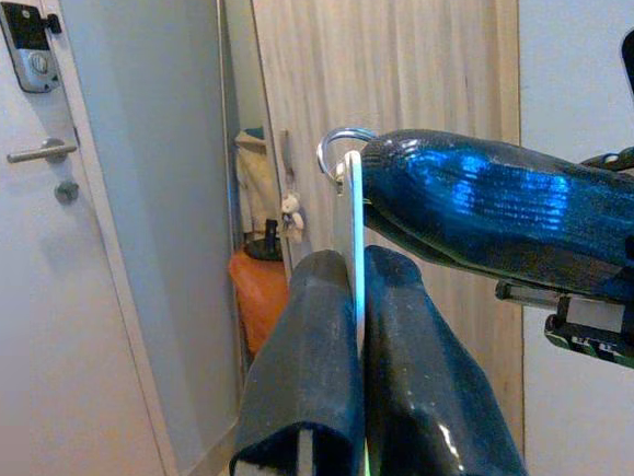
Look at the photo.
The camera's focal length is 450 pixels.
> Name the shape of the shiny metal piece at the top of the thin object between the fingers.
Curved, like a ring or hook
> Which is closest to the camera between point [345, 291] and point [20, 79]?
Point [345, 291]
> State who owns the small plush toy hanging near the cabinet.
Can't tell from the photo.
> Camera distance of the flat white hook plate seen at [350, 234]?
8.6 cm
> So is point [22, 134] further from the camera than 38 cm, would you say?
Yep
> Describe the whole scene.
Dark, glossy gripper fingers hold a thin, pale object upright in the foreground. Behind them are a tall wood-grain cabinet door and a white door with a lever handle. Some bags and a small plush toy are visible in the background between the two doors.
